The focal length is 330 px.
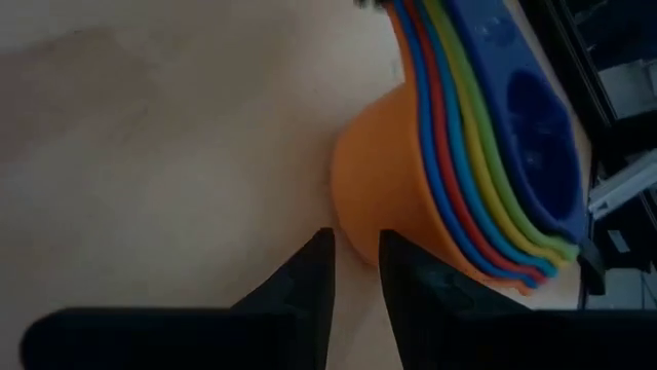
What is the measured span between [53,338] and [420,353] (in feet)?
0.21

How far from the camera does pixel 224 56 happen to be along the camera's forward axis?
125 millimetres

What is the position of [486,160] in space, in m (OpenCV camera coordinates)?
(0.042, -0.007, 0.090)

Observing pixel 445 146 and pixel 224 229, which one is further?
pixel 224 229

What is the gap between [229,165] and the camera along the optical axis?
4.63 inches

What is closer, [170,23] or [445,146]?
[445,146]

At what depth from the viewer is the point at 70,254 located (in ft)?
0.28

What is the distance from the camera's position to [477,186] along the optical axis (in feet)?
0.30

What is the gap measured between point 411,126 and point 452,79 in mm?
17

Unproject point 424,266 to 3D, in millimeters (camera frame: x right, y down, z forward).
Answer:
(22, 18, 78)

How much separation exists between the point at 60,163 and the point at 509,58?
0.431 ft

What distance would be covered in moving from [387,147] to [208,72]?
70 millimetres

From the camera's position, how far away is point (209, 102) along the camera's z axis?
0.12 m

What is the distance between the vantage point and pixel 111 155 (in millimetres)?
96

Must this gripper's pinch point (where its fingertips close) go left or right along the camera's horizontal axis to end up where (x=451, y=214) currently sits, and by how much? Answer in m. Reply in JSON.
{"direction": "right", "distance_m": 0.024}

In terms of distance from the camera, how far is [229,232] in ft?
0.37

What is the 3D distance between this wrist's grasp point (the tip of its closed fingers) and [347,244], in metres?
0.03

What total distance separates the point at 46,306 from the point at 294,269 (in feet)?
0.21

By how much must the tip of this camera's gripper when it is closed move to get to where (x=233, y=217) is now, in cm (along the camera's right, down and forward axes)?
(-4.4, -0.9, 0.6)

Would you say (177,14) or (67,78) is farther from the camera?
(177,14)

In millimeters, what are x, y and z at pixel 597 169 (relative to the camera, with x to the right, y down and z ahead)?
(315, -23, 387)

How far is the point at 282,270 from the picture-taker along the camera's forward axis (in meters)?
0.07

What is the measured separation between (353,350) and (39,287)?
10.6 cm

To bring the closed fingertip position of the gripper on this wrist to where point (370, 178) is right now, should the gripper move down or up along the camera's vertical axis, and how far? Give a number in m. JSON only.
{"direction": "up", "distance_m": 0.023}

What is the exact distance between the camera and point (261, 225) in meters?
0.12
